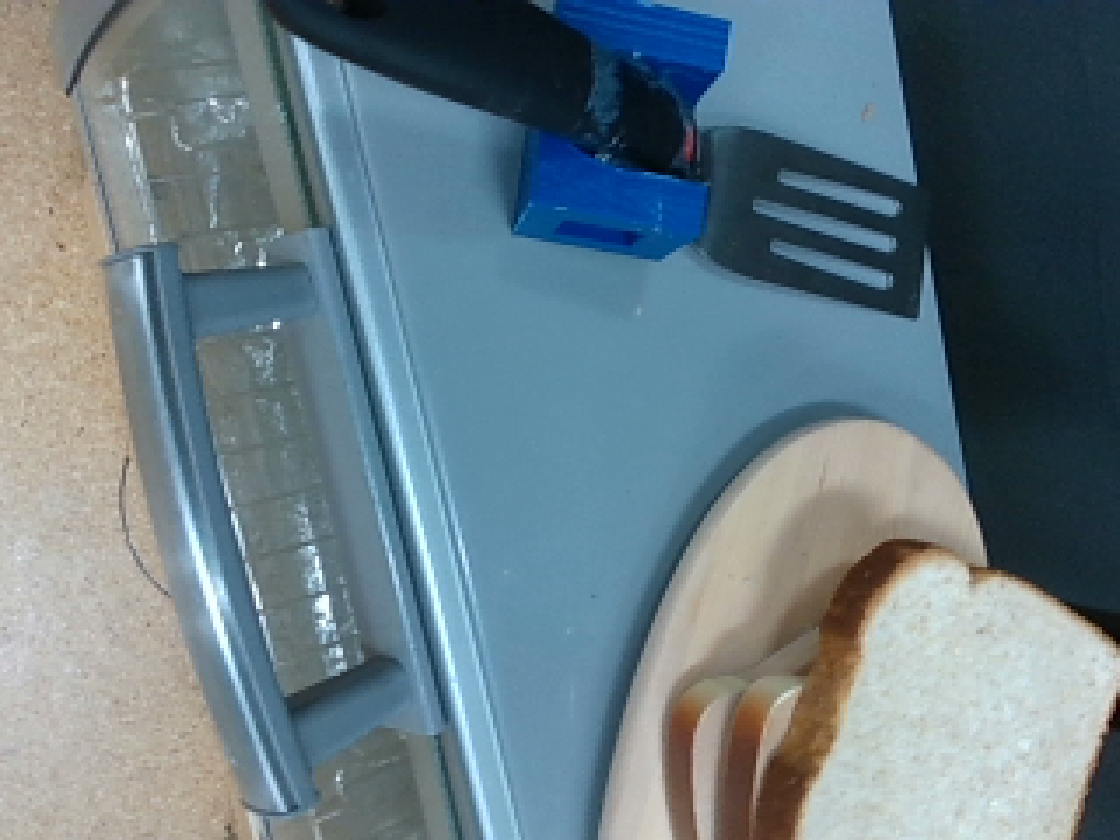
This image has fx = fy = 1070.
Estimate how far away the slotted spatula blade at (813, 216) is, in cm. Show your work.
Physical size: about 4.1 cm
Edges: (795, 289), (828, 156)
Apparent size = sqrt((828 - 795)^2 + (289 - 156)^2) = 137 px
Distance = focal length * physical size / apparent size = 1070 * 4.1 / 137 = 32.0 cm
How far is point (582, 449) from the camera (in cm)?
28.4
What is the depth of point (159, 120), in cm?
33.5
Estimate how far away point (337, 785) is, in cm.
38.6
